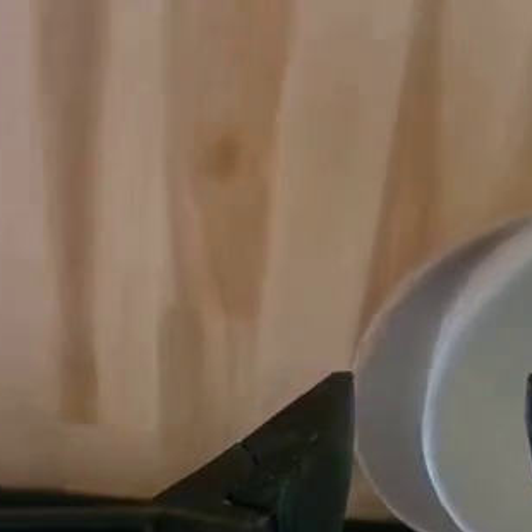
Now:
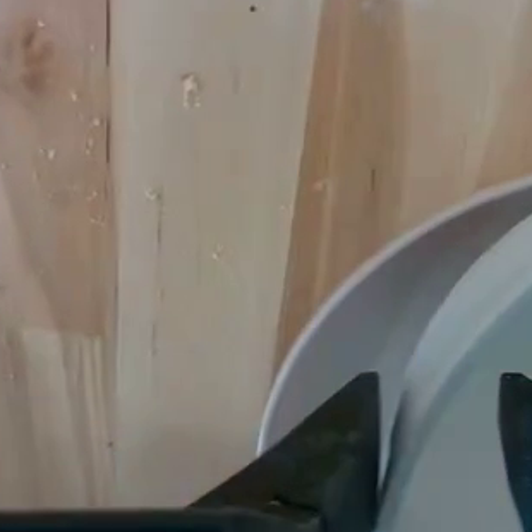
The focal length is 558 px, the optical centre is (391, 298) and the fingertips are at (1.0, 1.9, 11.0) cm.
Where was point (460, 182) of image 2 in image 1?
[478, 216]
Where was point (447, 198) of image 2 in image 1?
[469, 226]
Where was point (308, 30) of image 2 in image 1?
[386, 133]
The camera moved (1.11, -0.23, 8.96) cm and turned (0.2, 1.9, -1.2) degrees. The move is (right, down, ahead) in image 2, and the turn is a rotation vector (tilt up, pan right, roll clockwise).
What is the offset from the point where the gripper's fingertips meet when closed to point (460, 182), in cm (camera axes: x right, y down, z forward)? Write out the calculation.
In image 1: (478, 216)
Lens distortion: small
With the camera's turn undone = (478, 216) rotated by (-0.2, -1.9, 1.2) degrees = (461, 220)
Parallax in y = 220 − 182 = 38 px
Pixels from centre = 220 − 298 = -78 px
Depth = (focal length × move down − pixels from centre × move ahead) ÷ parallax = (558 × (-0.23) − (-78) × 8.96) ÷ 38 = (-128.34 − (-698.88)) ÷ 38 = 570.54 ÷ 38 = 15.0 cm
Right of the camera = (x − centre x) × depth ÷ focal length = (460 − 391) × 15.0 ÷ 558 = 1.9 cm
Down from the camera = (y − centre y) × depth ÷ focal length = (182 − 298) × 15.0 ÷ 558 = -3.1 cm
From the fingertips = (right, down, depth) − fingertips = (1.9, -3.1, 15.0) − (1.0, 1.9, 11.0) = (0.9, -5.0, 4.0) cm
Between the fingers? no
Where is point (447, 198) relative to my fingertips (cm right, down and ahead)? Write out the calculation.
In image 1: (469, 226)
Lens distortion: small
With the camera's turn undone = (469, 226) rotated by (-0.2, -1.9, 1.2) degrees = (452, 230)
Parallax in y = 230 − 198 = 32 px
Pixels from centre = 230 − 298 = -68 px
Depth = (focal length × move down − pixels from centre × move ahead) ÷ parallax = (558 × (-0.23) − (-68) × 8.96) ÷ 32 = (-128.34 − (-609.28)) ÷ 32 = 480.94 ÷ 32 = 15.0 cm
Right of the camera = (x − centre x) × depth ÷ focal length = (447 − 391) × 15.0 ÷ 558 = 1.5 cm
Down from the camera = (y − centre y) × depth ÷ focal length = (198 − 298) × 15.0 ÷ 558 = -2.7 cm
From the fingertips = (right, down, depth) − fingertips = (1.5, -2.7, 15.0) − (1.0, 1.9, 11.0) = (0.5, -4.6, 4.0) cm
Between the fingers? no
